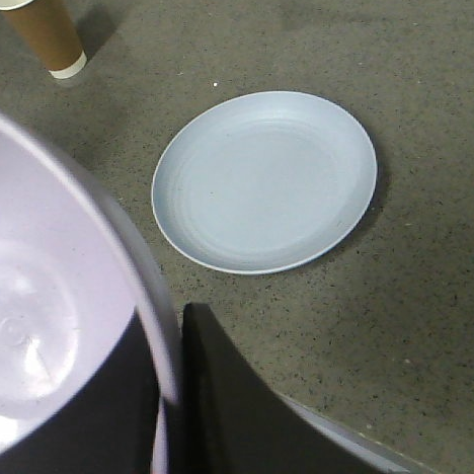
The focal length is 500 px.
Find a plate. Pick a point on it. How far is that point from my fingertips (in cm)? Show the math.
Where the fingertips would meet: pixel (177, 339), depth ≈ 12.0 cm
Plate: pixel (263, 182), depth ≈ 52.2 cm
Ahead = object depth − fingertip depth = 52.2 − 12.0 = 40.2 cm
Right of the fingertips ≈ 9.1 cm
Down from the fingertips ≈ -6.4 cm
Straight-line distance = √(ahead² + right² + down²) = √(40.2² + 9.1² + (-6.4)²) = 41.7 cm
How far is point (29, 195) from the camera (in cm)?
14.1
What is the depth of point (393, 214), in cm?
46.6
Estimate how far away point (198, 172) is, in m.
0.554
